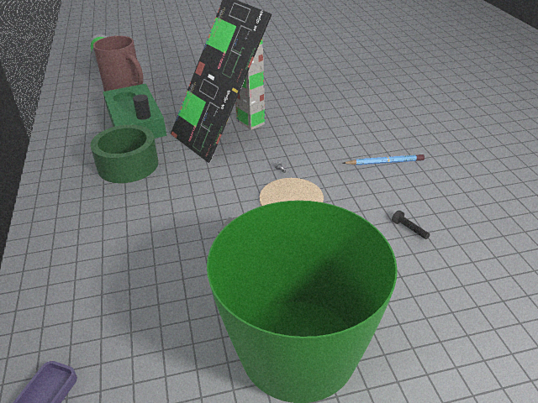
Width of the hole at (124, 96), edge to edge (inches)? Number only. 1.6
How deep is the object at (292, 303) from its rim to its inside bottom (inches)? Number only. 5.3
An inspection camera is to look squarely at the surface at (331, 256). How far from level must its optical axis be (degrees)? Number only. 10
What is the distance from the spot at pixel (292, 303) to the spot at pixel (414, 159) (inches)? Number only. 14.1
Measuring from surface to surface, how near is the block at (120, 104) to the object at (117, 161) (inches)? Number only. 0.6
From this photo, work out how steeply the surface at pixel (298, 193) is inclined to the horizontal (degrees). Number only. 0
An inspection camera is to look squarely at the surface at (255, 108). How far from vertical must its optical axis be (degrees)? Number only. 90
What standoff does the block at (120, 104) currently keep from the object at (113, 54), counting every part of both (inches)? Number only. 0.4
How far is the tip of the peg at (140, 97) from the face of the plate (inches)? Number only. 1.4
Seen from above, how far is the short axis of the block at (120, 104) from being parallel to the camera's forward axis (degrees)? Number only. 67
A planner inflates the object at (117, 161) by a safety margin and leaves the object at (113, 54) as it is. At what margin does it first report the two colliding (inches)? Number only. 7.1
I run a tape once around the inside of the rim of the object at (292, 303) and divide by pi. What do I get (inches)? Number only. 6.7
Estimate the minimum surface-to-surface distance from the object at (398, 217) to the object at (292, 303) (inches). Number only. 6.7
